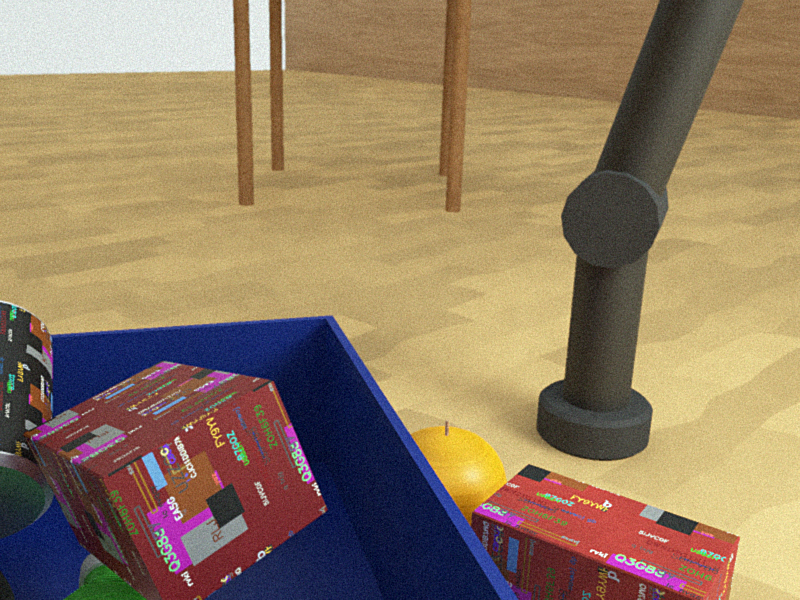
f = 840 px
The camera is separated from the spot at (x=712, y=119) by 10.9ft.
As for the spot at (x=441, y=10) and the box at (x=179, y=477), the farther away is the spot at (x=441, y=10).
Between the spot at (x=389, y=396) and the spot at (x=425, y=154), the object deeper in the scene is the spot at (x=425, y=154).
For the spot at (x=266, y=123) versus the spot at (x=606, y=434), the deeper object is the spot at (x=266, y=123).
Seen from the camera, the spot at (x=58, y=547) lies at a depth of 1.7ft.
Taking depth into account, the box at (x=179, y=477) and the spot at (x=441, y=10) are 15.2ft apart.
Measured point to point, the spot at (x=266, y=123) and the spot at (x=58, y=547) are 7.7ft apart.
